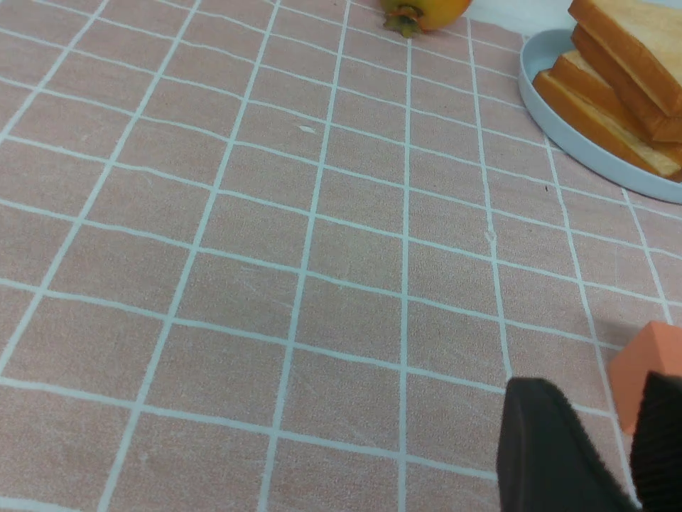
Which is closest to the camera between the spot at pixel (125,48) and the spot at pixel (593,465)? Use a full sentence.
Checking the spot at pixel (125,48) against the spot at pixel (593,465), the one with less depth is the spot at pixel (593,465).

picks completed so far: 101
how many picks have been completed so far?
101 picks

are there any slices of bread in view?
yes, there are some slices of bread in view.

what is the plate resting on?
the plate is on the table with the grid pattern.

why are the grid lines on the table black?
they're not, they're pale blue

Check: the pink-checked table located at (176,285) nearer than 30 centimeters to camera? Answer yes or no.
Yes

